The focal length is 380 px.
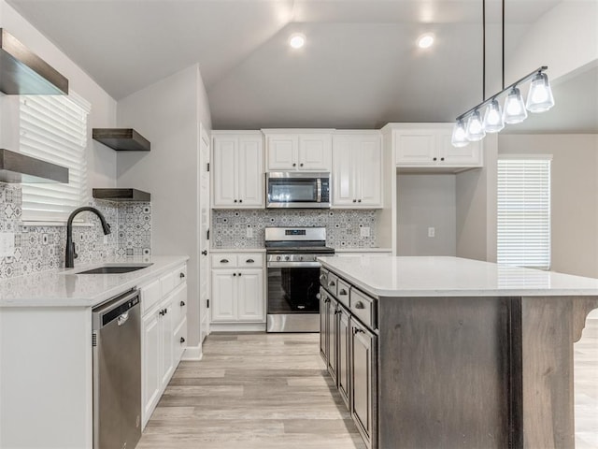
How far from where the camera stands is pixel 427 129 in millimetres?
4336

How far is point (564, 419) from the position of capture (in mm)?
1647

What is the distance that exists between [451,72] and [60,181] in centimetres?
395

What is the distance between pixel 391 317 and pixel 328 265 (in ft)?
3.48

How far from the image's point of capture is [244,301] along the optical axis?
425 centimetres

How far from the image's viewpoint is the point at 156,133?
338 centimetres

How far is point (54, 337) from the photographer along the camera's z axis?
142cm

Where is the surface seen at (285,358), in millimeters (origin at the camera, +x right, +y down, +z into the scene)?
(-121, 1198, 3379)

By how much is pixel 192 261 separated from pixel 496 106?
2637mm

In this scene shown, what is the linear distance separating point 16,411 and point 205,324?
2.49m

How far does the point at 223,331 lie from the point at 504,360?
3180 mm

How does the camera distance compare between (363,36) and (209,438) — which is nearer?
(209,438)

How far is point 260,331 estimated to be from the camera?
168 inches

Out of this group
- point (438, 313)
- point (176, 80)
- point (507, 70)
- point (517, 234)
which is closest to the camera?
point (438, 313)

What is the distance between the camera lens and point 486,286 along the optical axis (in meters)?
1.65

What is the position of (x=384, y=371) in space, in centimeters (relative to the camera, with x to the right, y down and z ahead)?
(38, 65, 168)

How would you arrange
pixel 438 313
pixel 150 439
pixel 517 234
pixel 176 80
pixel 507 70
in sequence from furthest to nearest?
pixel 517 234 > pixel 507 70 > pixel 176 80 > pixel 150 439 > pixel 438 313

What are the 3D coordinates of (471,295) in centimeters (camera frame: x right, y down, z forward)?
(73, 30, 160)

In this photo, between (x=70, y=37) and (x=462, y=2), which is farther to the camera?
(x=462, y=2)

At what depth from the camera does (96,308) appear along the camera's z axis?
1493mm

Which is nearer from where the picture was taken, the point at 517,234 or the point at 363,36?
the point at 363,36

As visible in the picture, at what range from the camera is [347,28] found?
3691 millimetres

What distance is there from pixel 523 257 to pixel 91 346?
5.38 metres
